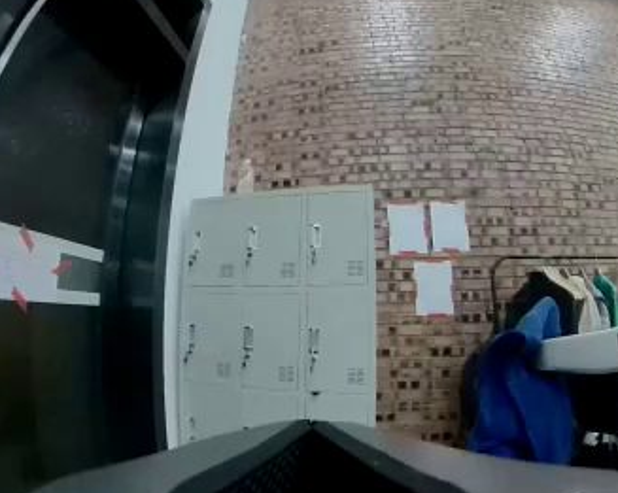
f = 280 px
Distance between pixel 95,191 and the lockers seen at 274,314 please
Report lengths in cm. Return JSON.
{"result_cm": 98.5}
